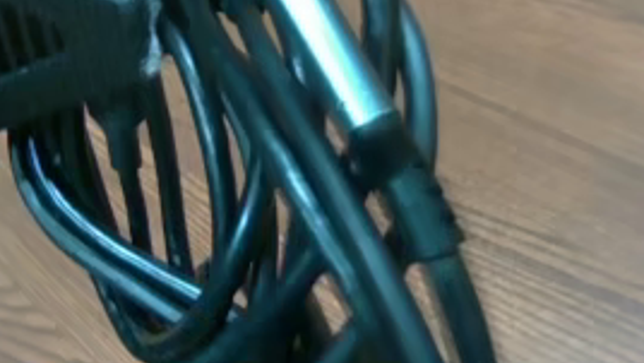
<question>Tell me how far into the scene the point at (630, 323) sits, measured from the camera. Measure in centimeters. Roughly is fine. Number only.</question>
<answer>51</answer>
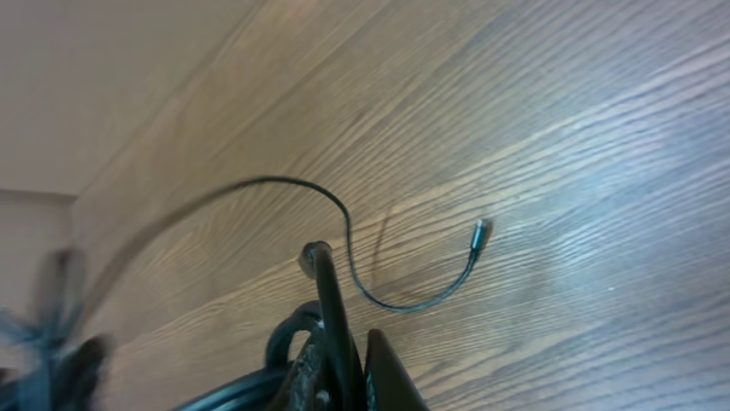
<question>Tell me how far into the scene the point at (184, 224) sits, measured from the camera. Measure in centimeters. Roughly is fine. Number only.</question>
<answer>65</answer>
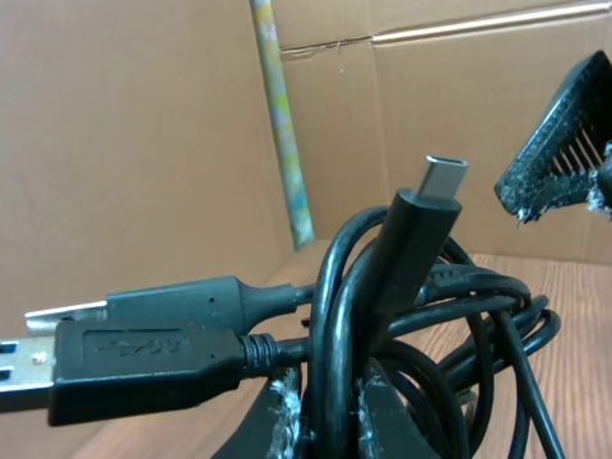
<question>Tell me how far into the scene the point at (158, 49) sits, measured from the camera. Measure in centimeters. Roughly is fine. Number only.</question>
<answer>65</answer>
